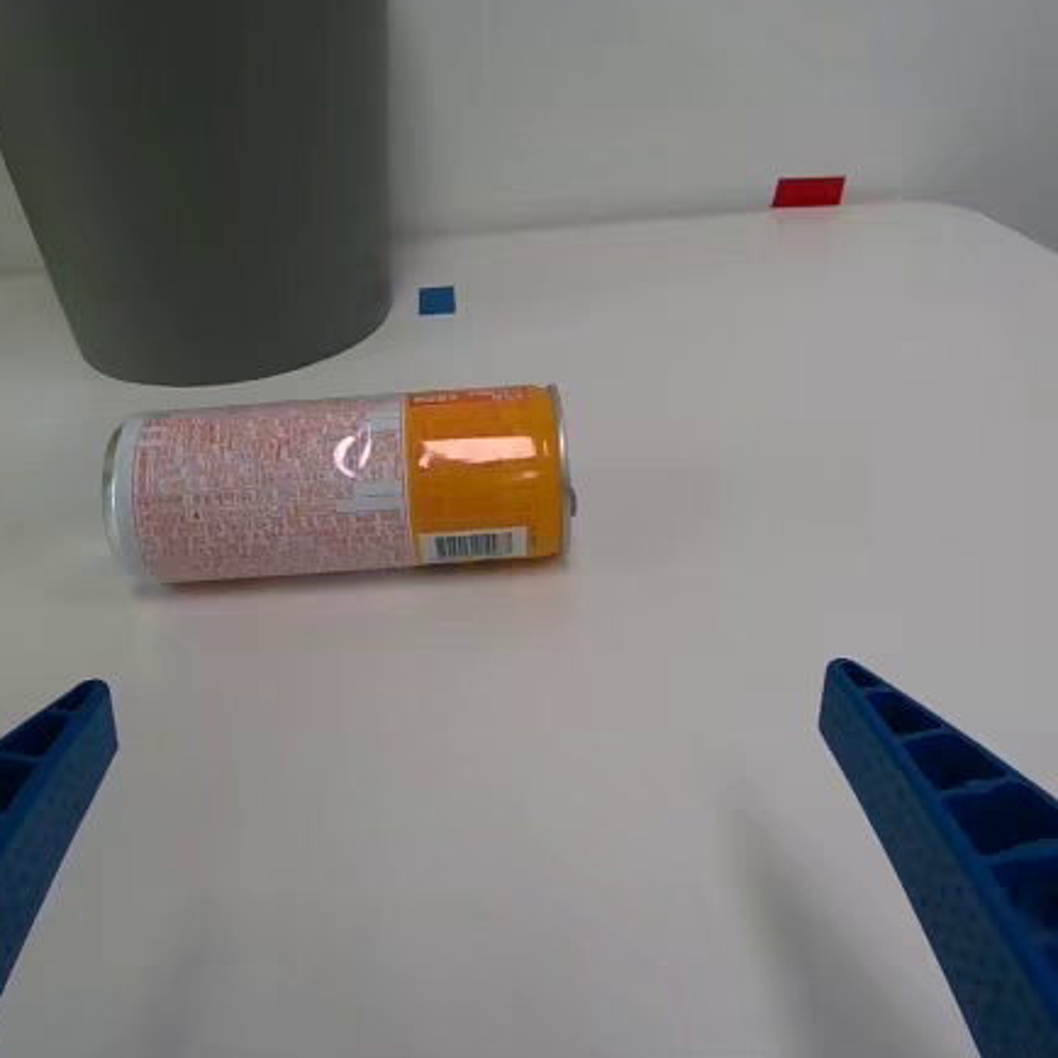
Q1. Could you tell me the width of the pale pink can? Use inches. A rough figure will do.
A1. 2in

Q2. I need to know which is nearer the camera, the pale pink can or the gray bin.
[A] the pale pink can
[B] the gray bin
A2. [A] the pale pink can

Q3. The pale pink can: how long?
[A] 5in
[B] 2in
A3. [A] 5in

